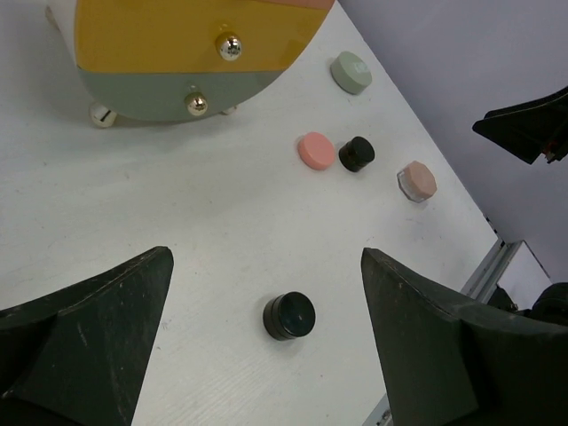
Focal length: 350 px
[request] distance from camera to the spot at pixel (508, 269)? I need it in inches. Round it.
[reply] ~26 in
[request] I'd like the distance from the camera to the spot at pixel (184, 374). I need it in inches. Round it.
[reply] ~12 in
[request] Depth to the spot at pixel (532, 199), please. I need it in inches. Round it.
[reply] ~28 in
